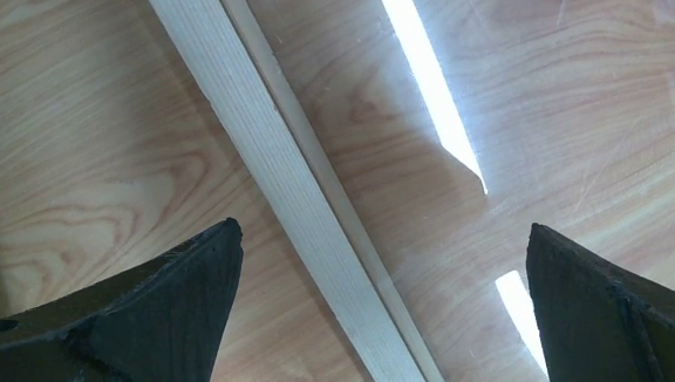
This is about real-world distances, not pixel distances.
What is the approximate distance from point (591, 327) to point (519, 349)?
0.11 metres

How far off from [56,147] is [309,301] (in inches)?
3.80

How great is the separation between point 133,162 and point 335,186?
0.07 m

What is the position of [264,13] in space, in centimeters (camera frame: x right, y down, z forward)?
(-2.2, -5.4, 15.5)

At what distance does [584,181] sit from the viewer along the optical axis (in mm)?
180

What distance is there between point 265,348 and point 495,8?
0.14 m

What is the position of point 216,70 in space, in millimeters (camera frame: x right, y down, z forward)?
(-30, -30, 130)

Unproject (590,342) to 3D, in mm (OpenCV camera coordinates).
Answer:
(52, 31, 100)

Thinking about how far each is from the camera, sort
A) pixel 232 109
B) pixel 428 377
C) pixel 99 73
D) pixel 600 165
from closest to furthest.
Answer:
pixel 232 109 → pixel 99 73 → pixel 600 165 → pixel 428 377

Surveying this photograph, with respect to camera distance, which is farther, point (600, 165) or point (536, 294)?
point (600, 165)

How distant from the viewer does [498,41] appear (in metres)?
0.16

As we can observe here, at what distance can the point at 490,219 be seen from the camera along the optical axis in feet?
0.60

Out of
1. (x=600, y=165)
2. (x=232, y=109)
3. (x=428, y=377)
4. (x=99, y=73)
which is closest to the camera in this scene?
(x=232, y=109)

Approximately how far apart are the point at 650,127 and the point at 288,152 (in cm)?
13.4

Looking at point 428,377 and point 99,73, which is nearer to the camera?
point 99,73

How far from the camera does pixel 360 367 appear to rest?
0.20 meters

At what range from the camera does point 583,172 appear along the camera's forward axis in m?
0.18

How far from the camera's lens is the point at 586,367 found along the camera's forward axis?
0.10m

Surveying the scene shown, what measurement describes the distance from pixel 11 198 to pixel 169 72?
6.4 centimetres

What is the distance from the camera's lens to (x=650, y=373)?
7.7 cm

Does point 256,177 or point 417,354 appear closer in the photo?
point 256,177

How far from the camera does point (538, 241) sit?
134 mm

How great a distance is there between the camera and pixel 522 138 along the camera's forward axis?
17.3 centimetres
